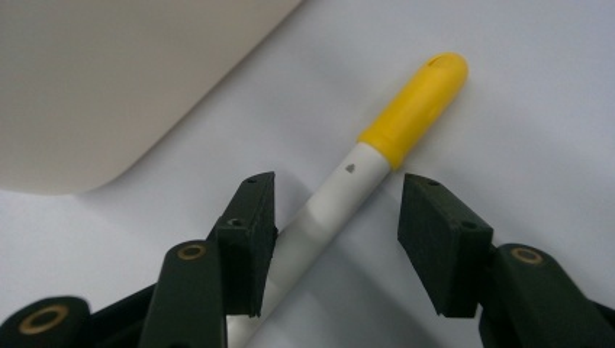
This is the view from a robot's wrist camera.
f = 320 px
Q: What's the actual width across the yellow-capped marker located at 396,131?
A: 1.5 centimeters
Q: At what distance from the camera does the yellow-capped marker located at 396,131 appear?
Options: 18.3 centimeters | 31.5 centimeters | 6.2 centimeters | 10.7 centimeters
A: 10.7 centimeters
